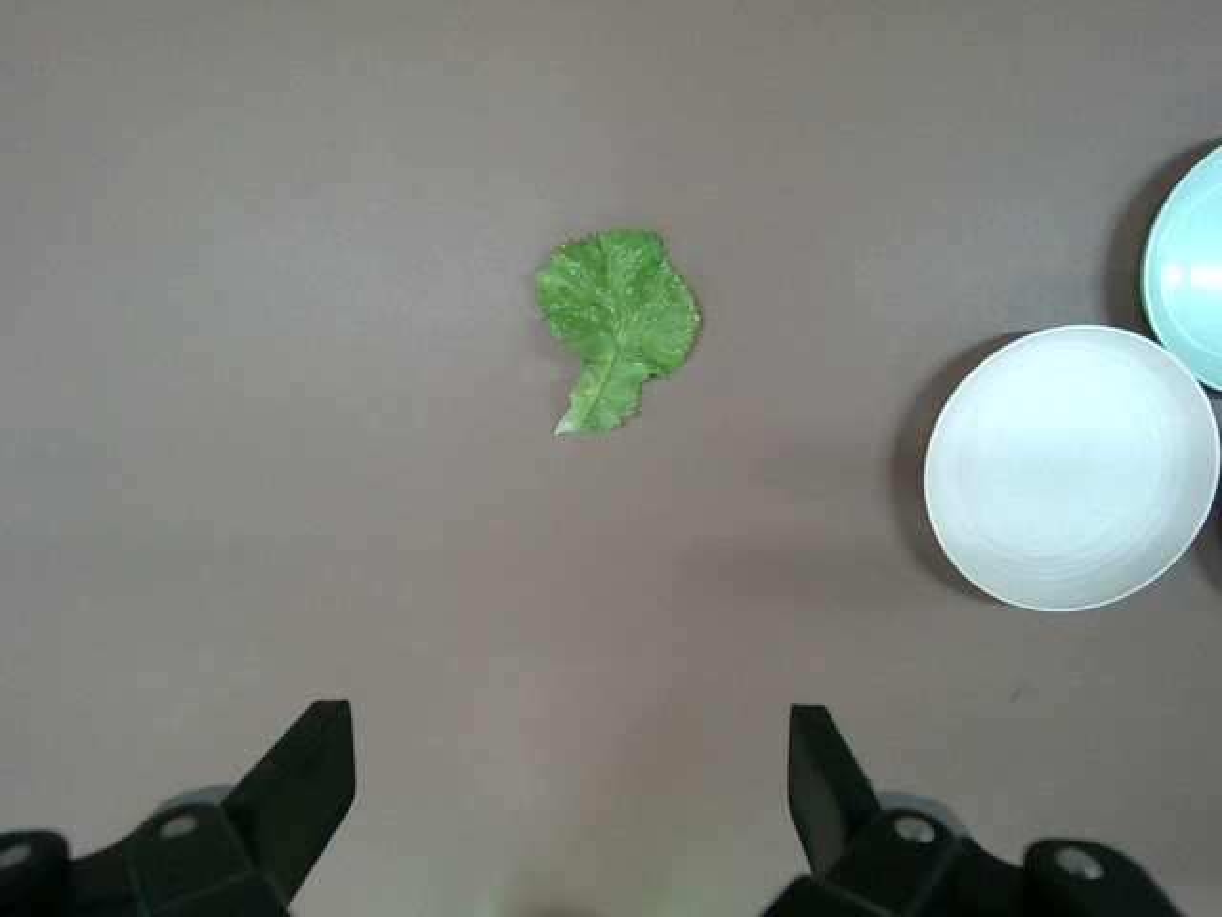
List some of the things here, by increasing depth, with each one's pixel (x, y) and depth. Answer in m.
- green lettuce leaf: [617, 300]; 0.579 m
- white plate: [1070, 469]; 0.587 m

